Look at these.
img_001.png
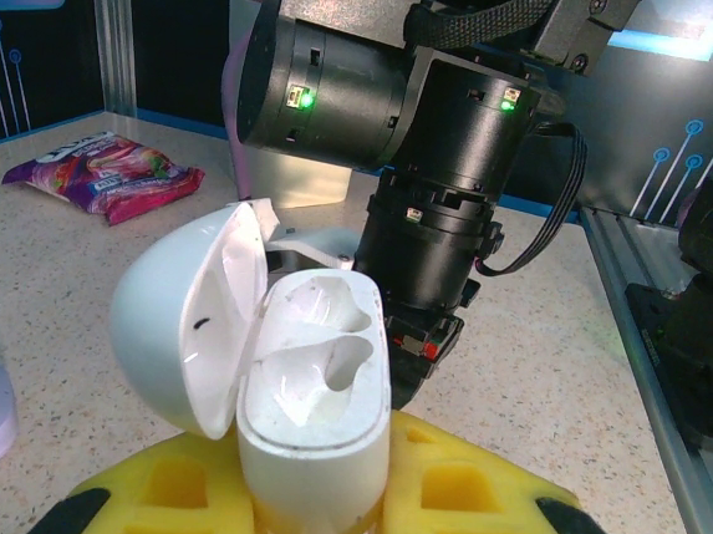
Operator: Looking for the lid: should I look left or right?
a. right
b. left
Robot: b
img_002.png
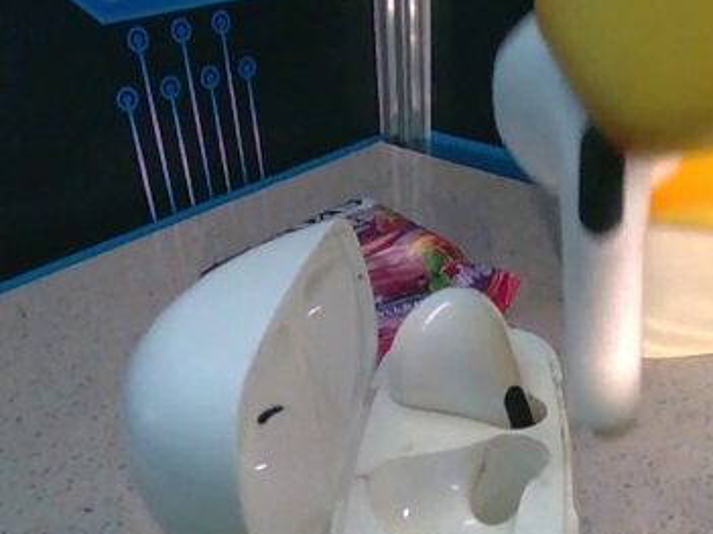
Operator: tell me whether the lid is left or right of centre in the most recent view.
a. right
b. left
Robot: b
